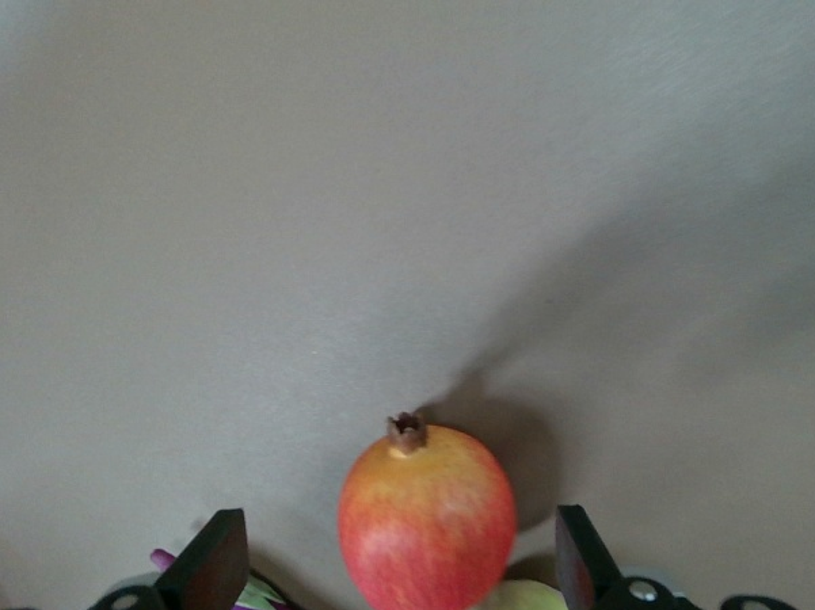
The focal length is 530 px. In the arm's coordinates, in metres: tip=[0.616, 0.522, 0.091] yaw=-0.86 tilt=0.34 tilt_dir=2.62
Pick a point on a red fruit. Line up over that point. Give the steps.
Red fruit: at (429, 522)
Where the gripper would land: (434, 471)
Offset right in the picture ≈ 0.002 m
Offset up in the picture ≈ -0.013 m
Picture right, in the arm's axes = (cos(yaw), sin(yaw)) = (cos(-0.86), sin(-0.86)) = (0.652, -0.758)
Picture up, in the arm's axes = (-sin(yaw), cos(yaw)) = (0.758, 0.652)
Move = offset right * picture right + offset up * picture up = 0.002 * (0.652, -0.758) + (-0.013) * (0.758, 0.652) = (-0.009, -0.010) m
New position = tip + move = (0.616, 0.522) + (-0.009, -0.010) = (0.607, 0.512) m
Distance to move = sqrt((-0.009)^2 + (-0.010)^2) = 0.013 m
Lined up before moving (within 0.02 m)? 0.013 < 0.02, so yes
